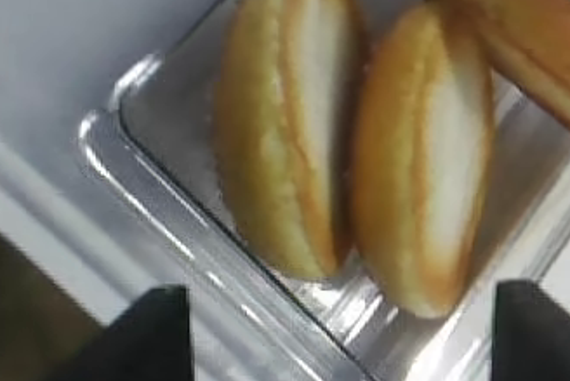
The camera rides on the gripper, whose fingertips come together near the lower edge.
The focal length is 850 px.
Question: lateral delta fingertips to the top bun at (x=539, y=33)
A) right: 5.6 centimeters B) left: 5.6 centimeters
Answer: A)

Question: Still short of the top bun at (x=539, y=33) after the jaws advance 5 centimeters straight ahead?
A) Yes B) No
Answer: A)

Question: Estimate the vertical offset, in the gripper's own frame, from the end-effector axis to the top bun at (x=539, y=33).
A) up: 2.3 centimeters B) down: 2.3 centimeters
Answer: A)

